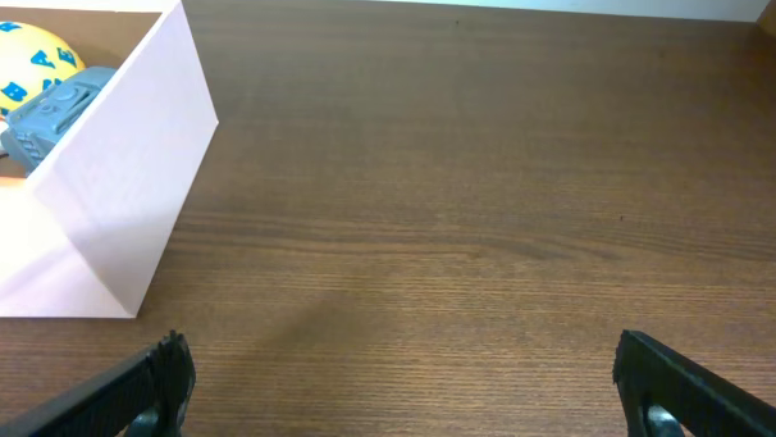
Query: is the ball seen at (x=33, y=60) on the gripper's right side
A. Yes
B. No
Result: B
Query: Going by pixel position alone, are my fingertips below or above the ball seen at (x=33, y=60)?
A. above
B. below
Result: B
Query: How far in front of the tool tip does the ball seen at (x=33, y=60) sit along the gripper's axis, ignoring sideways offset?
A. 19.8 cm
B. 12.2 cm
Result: A
